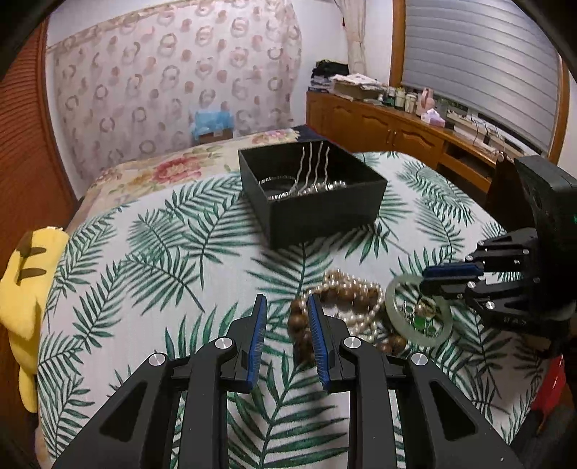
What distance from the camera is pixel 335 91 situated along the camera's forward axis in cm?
157.9

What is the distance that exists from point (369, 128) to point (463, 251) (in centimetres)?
152.6

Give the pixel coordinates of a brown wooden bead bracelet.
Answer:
(302, 324)

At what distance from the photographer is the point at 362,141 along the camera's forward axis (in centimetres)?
152.0

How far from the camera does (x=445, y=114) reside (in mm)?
1080

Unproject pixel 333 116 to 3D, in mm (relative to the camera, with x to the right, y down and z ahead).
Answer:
(397, -1144, 1704)

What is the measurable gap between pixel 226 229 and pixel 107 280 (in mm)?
147

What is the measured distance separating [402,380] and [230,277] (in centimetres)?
15.7

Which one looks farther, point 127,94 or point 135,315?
point 127,94

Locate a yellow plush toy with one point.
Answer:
(25,296)

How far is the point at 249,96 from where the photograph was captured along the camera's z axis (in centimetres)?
168.3

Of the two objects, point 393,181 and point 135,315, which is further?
point 393,181

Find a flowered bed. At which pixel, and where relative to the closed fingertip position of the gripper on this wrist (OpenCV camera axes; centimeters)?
(161, 169), offset (-67.4, -44.1, 86.1)

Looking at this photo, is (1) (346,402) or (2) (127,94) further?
(2) (127,94)

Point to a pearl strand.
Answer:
(360, 292)

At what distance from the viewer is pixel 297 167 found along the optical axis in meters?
0.288

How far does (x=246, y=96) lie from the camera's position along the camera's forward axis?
5.482 feet

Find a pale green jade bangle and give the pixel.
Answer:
[418, 310]

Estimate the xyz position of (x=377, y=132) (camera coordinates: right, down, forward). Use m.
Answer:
(0.637, -0.816, 1.361)

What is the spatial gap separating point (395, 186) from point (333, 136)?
176.3 centimetres

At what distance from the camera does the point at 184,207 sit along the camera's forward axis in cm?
26.1

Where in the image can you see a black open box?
(313,190)

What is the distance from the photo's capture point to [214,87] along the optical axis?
1514 millimetres
